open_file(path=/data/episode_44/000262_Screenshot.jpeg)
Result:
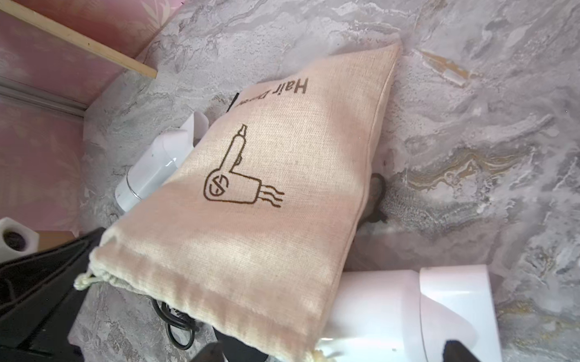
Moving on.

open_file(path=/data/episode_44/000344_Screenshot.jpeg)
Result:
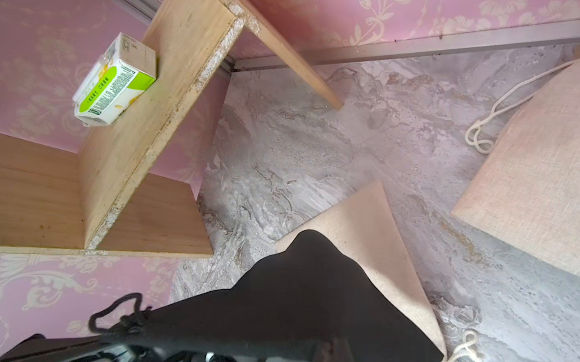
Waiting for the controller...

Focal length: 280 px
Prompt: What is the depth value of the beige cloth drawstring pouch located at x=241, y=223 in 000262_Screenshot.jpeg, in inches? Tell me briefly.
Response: Looks like 8.5 inches.

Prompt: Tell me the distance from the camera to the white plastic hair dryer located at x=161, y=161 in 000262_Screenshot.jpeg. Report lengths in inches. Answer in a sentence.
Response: Its depth is about 14.8 inches.

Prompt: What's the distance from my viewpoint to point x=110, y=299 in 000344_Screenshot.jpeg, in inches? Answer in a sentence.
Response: The depth is 25.5 inches.

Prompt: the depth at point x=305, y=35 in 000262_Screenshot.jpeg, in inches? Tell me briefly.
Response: 12.8 inches, roughly.

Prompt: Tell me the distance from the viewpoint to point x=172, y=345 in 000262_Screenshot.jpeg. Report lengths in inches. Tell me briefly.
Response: Close to 15.3 inches.

